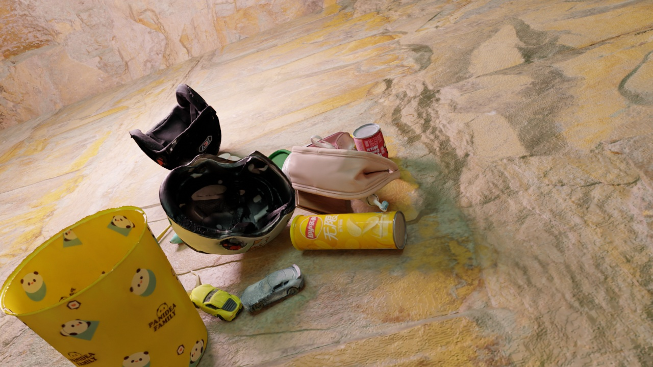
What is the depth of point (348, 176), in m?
0.930
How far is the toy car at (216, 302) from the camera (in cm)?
85.9
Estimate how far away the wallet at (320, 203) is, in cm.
98.6
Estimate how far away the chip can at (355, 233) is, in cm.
87.9
